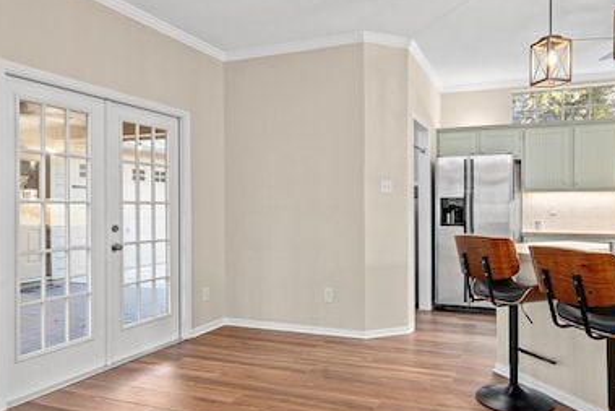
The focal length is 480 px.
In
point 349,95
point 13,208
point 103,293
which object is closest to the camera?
point 13,208

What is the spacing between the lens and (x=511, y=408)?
105 inches

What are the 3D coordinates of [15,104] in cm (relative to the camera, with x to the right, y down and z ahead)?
(-180, -63, 317)

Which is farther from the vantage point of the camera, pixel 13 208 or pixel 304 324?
pixel 304 324

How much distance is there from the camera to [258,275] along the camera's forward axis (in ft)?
15.8

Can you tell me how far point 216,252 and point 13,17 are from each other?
256 cm

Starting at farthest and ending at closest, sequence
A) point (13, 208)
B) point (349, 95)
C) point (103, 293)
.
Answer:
1. point (349, 95)
2. point (103, 293)
3. point (13, 208)

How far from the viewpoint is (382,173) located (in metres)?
4.48

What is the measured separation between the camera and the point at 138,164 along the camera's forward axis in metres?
4.11

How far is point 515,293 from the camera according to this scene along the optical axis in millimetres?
2686

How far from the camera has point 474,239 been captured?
2875mm

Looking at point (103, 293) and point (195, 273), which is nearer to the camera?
point (103, 293)

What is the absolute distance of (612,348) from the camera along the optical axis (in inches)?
81.6

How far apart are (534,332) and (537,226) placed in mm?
3082

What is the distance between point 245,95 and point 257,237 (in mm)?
1441

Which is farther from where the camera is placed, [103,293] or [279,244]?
[279,244]

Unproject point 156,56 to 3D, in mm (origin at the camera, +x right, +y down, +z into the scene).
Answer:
(-1260, -1266, 4204)

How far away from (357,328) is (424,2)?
2869 mm

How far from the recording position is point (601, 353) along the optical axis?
99.9 inches

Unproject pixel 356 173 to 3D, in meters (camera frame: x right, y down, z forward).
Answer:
(0.47, -0.30, 4.42)

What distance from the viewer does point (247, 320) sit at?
4884mm

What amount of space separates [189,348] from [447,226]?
3042mm

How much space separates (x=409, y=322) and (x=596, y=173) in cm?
286
